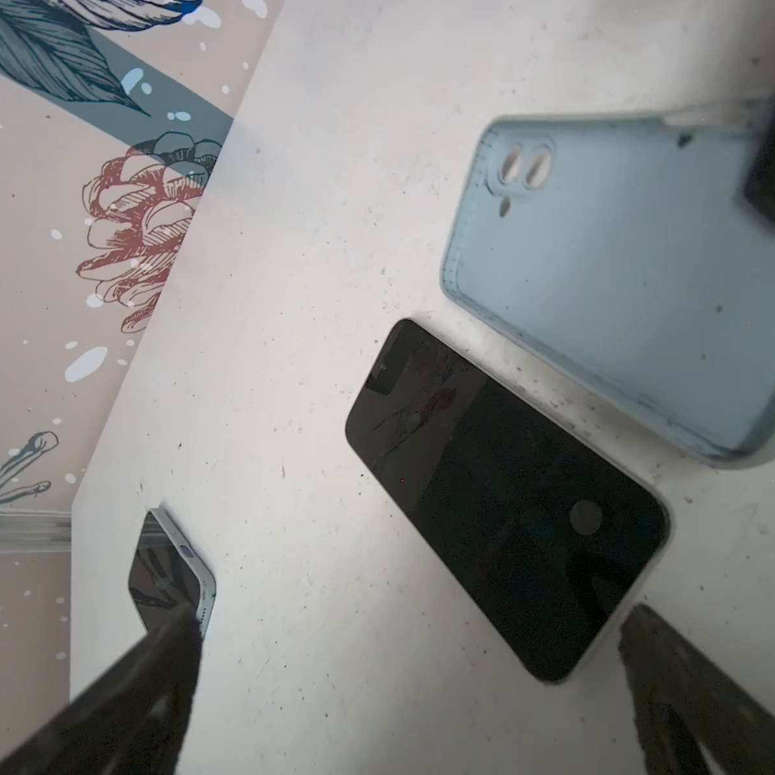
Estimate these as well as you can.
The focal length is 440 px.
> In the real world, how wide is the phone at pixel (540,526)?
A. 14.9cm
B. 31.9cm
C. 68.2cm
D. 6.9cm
D
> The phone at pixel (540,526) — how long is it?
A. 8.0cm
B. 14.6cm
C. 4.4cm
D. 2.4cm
B
